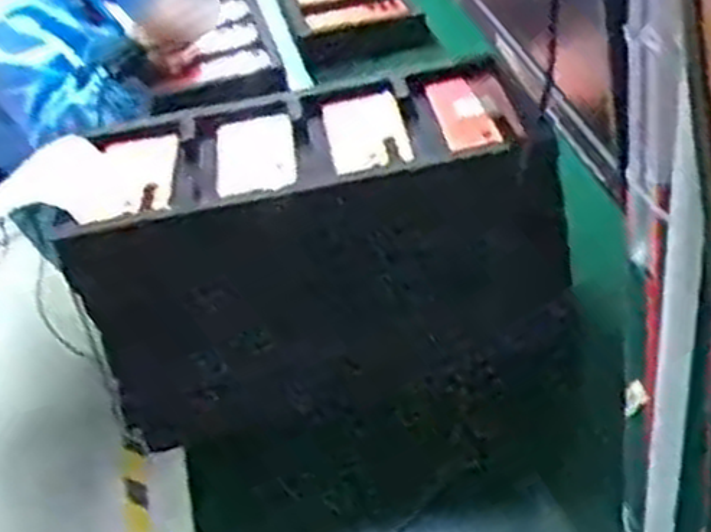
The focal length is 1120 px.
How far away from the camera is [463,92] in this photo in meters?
1.221

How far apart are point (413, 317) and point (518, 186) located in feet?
0.697

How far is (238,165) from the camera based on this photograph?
4.054 feet

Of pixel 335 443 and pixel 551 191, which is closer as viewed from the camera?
pixel 551 191

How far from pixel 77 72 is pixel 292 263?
79.0cm

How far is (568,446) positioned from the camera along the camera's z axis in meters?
1.320

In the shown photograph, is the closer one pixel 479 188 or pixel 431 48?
pixel 479 188

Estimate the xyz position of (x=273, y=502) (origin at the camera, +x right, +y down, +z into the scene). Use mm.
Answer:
(-98, 282, 1335)

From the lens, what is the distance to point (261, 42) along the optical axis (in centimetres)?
197.0

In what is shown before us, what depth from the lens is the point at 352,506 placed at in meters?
1.324

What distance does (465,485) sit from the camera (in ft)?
4.357

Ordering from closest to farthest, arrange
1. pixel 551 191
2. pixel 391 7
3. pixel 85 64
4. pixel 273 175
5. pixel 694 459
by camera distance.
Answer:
pixel 694 459
pixel 551 191
pixel 273 175
pixel 85 64
pixel 391 7

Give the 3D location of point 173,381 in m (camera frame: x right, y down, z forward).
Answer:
(-0.198, 0.126, 1.238)

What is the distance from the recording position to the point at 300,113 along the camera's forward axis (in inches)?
48.55

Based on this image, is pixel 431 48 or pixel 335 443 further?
pixel 431 48

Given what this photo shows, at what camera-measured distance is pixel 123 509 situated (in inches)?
85.70

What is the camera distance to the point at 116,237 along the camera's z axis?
3.802 feet

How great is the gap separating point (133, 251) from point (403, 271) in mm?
276

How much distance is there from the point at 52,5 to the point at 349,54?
1.891ft

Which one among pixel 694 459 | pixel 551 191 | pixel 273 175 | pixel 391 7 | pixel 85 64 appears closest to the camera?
pixel 694 459

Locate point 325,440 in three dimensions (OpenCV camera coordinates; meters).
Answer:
(-0.036, 0.205, 1.315)

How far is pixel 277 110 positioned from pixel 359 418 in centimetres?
36.5

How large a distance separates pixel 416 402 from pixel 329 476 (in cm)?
13.5
